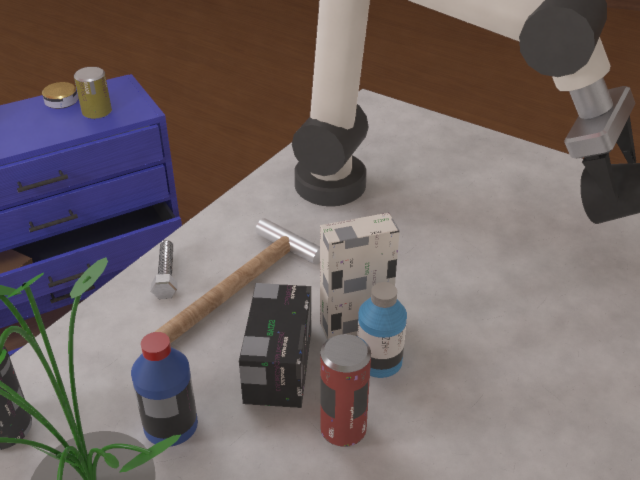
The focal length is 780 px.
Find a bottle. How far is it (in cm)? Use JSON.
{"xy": [164, 390], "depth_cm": 82.5}
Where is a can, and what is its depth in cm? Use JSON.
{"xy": [344, 389], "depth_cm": 81.7}
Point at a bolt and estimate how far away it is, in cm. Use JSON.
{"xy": [164, 276], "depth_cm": 106.0}
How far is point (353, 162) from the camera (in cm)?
126.9
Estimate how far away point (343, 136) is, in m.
1.17
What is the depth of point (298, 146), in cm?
119.3
